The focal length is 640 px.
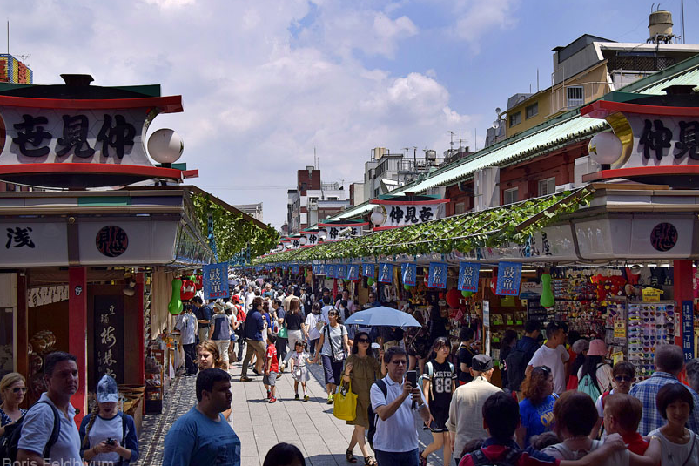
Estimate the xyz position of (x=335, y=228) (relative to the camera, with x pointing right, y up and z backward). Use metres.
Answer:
(-0.64, 0.20, -29.53)

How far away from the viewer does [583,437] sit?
14.8 ft

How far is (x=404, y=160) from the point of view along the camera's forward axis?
6352cm

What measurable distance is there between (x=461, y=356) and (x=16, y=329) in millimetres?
5825

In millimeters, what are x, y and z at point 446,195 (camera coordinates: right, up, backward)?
(3529, 1354, -23250)

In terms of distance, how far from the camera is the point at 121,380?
1162 centimetres

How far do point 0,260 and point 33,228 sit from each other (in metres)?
0.47

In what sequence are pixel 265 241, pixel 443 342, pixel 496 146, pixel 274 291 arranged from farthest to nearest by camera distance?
pixel 274 291 → pixel 496 146 → pixel 265 241 → pixel 443 342

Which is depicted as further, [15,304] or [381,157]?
[381,157]

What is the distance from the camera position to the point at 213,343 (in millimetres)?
6928

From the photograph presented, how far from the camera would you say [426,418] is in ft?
22.7

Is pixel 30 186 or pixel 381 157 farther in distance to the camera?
pixel 381 157

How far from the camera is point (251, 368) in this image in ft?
58.2

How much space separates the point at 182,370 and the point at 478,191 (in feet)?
32.8

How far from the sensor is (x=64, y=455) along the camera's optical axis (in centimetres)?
490

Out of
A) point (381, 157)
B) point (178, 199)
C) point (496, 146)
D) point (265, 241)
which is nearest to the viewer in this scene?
point (178, 199)

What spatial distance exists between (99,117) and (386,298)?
14522 mm

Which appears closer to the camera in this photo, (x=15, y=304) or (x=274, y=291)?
(x=15, y=304)

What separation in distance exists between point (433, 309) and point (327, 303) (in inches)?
279

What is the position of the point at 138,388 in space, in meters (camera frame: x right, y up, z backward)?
(-3.68, -2.72, -11.21)

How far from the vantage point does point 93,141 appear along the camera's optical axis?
750 centimetres

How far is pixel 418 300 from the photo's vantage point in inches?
723

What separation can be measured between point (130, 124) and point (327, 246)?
1942 cm
